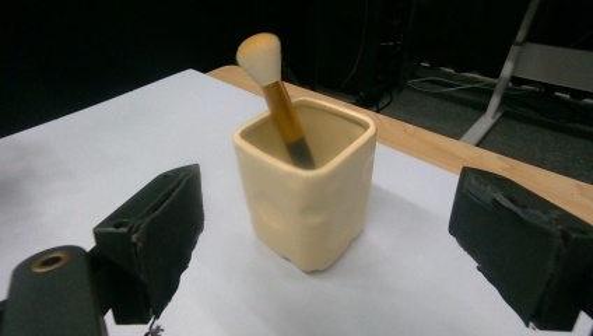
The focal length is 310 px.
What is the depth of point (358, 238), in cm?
27.5
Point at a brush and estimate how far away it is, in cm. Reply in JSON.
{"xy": [258, 52], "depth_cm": 20.1}
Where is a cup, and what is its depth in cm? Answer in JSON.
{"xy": [305, 203], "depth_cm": 19.0}
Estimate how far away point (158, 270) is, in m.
0.070
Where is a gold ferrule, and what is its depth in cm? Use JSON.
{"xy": [284, 118], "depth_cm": 22.4}
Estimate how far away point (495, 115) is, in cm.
153.6
